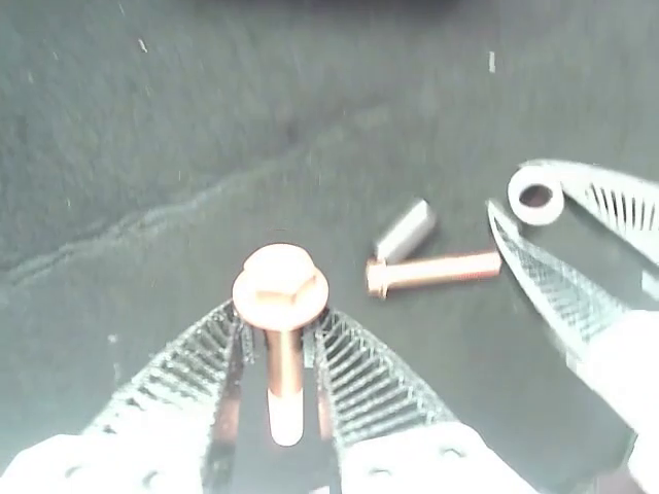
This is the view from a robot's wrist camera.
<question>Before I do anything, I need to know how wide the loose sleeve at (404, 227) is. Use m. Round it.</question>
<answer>Best guess: 0.02 meters.</answer>
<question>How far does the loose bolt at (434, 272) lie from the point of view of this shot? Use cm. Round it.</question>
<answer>About 26 centimeters.</answer>
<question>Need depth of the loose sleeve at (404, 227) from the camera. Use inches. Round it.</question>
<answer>That's 10 inches.</answer>
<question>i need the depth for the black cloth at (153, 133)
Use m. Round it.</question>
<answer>It's about 0.27 meters away.</answer>
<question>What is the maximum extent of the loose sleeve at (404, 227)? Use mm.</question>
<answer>Approximately 41 millimeters.</answer>
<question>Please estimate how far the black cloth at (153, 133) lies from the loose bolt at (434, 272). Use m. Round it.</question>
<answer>Somewhere around 0.18 meters.</answer>
